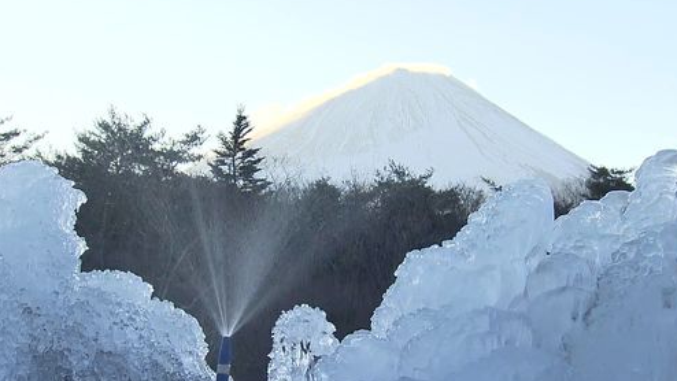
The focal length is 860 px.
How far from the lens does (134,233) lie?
18009 mm

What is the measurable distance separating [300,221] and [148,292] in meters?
17.6

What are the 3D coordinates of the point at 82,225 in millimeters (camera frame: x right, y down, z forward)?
(-5116, 699, 17075)

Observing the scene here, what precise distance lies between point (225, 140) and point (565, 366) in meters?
32.8

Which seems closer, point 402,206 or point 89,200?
point 89,200

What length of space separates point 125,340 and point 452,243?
1.62 m

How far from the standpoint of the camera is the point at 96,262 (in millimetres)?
15554

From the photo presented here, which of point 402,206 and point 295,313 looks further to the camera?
point 402,206

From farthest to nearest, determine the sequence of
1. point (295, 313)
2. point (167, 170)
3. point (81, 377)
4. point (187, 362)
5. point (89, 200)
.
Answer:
1. point (167, 170)
2. point (89, 200)
3. point (295, 313)
4. point (187, 362)
5. point (81, 377)

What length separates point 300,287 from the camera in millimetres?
17974

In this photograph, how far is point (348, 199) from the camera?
83.0ft

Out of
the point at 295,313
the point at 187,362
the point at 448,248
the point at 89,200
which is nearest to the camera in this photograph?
the point at 448,248

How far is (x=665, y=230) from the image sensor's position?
65.3 inches

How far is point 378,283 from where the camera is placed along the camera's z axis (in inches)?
730

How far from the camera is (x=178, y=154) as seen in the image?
92.0 ft

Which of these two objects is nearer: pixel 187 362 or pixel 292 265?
pixel 187 362

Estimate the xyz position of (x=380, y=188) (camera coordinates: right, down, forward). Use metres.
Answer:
(1.33, -0.06, 27.27)

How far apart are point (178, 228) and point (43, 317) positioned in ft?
52.0

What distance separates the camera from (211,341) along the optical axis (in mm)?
13423

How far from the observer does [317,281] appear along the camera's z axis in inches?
731

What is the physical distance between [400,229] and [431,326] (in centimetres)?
2009

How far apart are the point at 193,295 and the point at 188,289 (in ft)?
1.21

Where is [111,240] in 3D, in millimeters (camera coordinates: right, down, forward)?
(-4573, 1008, 17205)
